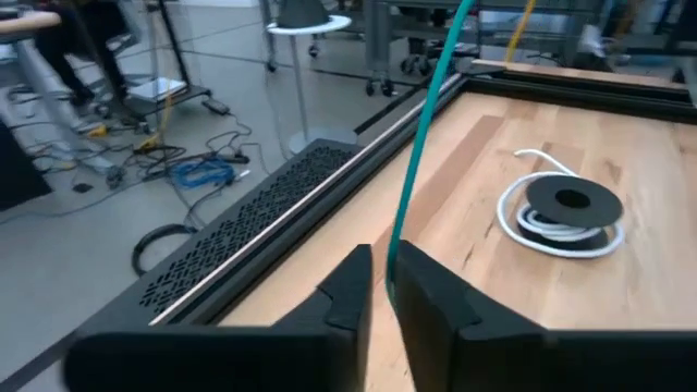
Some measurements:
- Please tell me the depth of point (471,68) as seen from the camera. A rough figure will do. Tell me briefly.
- The picture puts point (471,68) at a depth of 0.6 metres.
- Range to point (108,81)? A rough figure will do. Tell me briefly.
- The camera's distance to point (108,81) comes out to 2.4 metres.
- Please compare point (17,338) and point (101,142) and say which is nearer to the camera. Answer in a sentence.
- The nearer to the camera, of point (17,338) and point (101,142), is point (17,338).
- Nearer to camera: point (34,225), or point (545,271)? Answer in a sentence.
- From the camera's viewpoint, the closer of point (34,225) and point (545,271) is point (545,271).
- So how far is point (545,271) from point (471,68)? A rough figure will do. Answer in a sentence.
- Point (471,68) lies at a distance from point (545,271) of about 0.4 metres.
